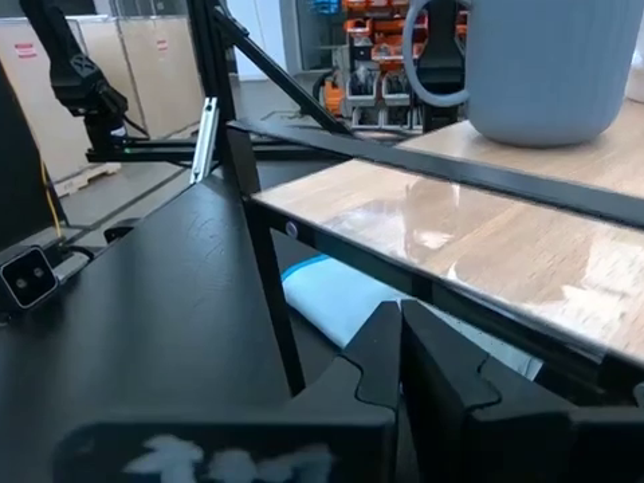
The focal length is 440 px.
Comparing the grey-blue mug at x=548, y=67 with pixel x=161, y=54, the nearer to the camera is the grey-blue mug at x=548, y=67.
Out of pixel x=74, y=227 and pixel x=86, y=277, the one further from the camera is pixel x=74, y=227.
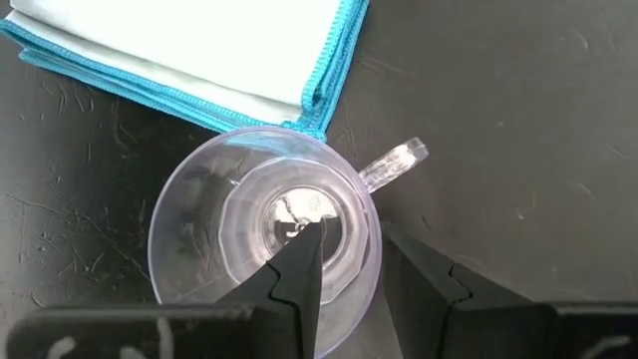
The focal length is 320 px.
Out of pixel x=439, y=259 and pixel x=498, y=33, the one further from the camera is pixel x=498, y=33.
